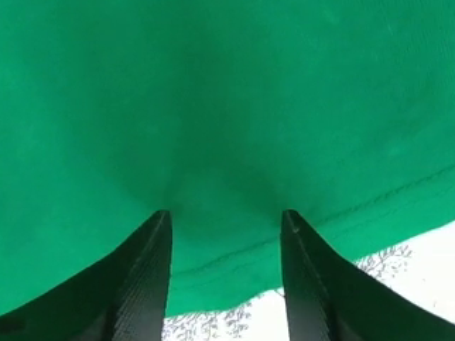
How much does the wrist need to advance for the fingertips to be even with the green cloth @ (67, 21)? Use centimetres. 1.6 centimetres
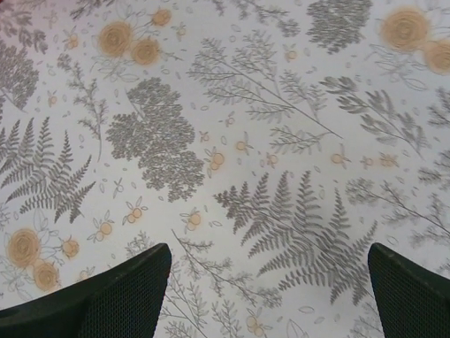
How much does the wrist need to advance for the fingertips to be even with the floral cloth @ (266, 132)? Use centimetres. 17.5 centimetres
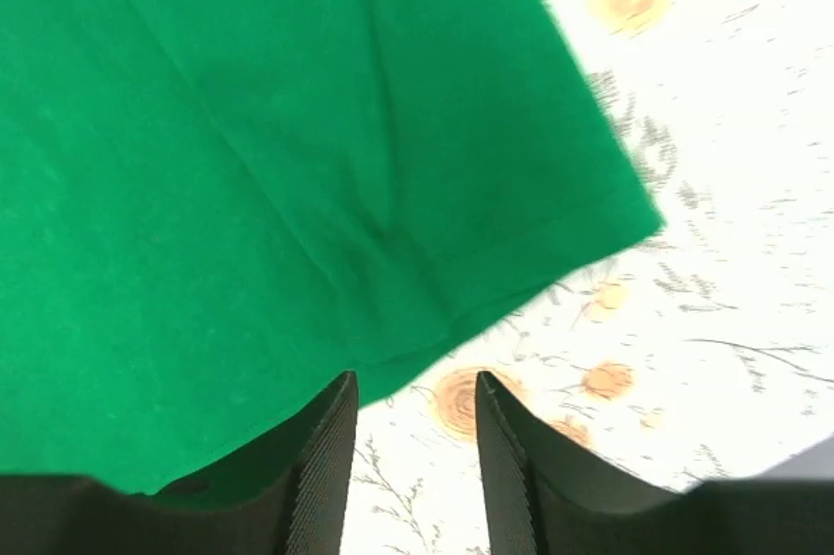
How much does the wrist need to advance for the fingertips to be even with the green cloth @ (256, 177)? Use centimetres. 7.7 centimetres
